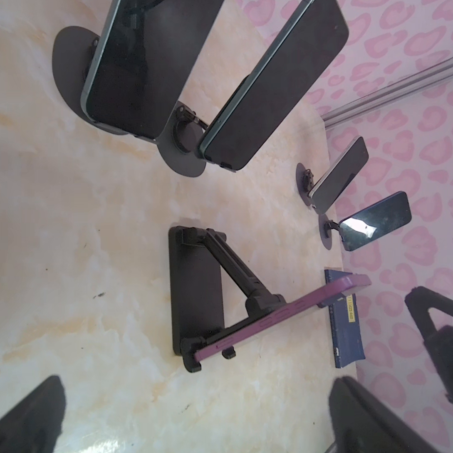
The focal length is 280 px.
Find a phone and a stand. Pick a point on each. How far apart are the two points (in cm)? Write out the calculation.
Phone: pixel (162, 17), depth ≈ 18.0 cm
Stand: pixel (200, 252), depth ≈ 29.3 cm
Gap across the image ≈ 15.1 cm
Depth gap = 29.3 - 18.0 = 11.3 cm
Straight-line distance = √(gap across the image² + depth gap²) = √(15.1² + 11.3²) = 18.9 cm
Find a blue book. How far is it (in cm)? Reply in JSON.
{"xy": [345, 322], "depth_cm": 60.8}
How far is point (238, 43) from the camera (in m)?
0.462
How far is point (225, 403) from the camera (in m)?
0.296
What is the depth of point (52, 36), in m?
0.215
